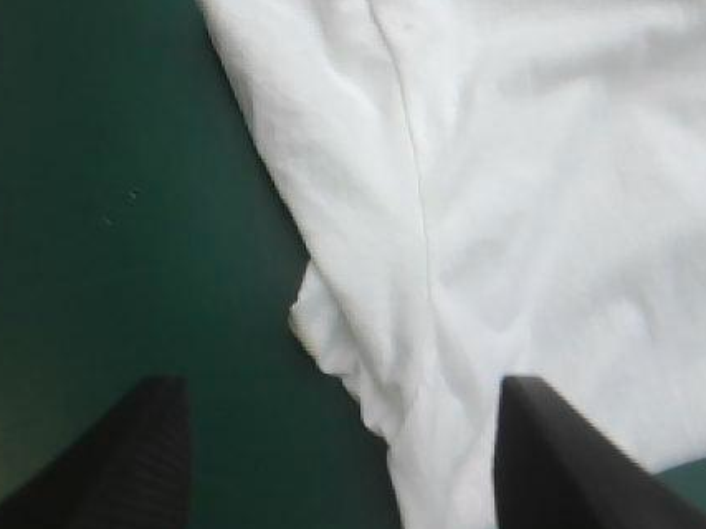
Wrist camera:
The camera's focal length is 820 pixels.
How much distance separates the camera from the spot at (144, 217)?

Roughly 30.8 cm.

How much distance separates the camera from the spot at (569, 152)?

Roughly 31.6 cm.

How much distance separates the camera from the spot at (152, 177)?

Roughly 30.9 cm.

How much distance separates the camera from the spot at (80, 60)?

Roughly 31.3 cm.

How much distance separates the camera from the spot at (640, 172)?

Roughly 31.7 cm.

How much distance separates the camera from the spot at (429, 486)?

Roughly 29.4 cm.

